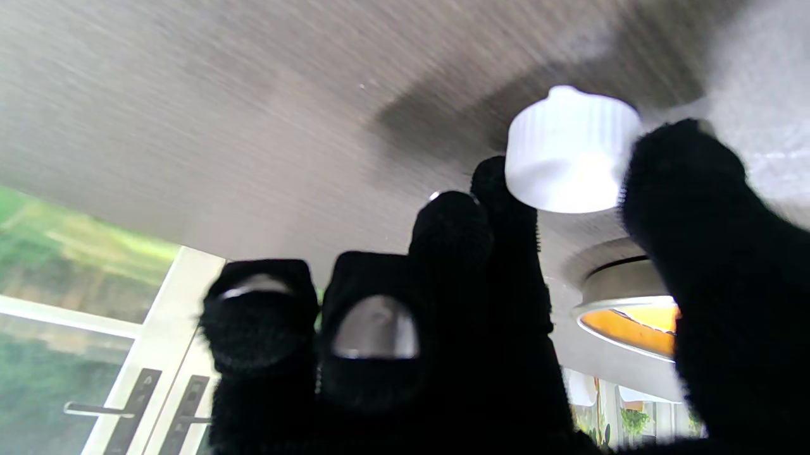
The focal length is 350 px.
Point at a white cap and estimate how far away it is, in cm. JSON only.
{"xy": [574, 131], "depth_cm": 7.7}
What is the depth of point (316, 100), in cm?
10.0
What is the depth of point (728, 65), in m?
0.067
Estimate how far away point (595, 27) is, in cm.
6.6
